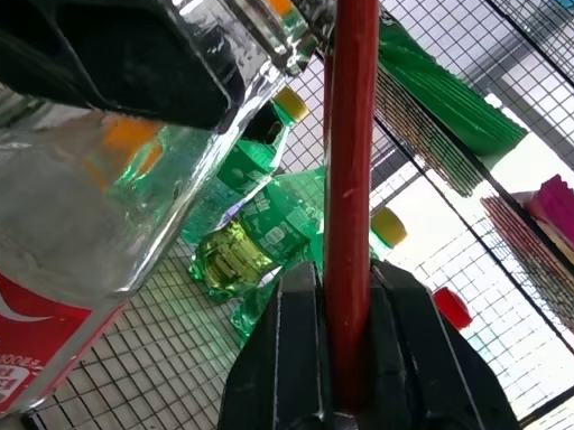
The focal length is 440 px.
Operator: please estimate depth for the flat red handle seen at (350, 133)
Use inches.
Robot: Approximately 2.8in
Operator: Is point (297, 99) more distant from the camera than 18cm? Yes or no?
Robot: Yes
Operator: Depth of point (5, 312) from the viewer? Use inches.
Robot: Approximately 3.5in
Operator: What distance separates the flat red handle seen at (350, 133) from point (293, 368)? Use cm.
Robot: Approximately 3.7cm
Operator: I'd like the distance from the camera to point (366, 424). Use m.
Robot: Approximately 0.067m
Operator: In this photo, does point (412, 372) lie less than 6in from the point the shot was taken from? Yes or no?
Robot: Yes
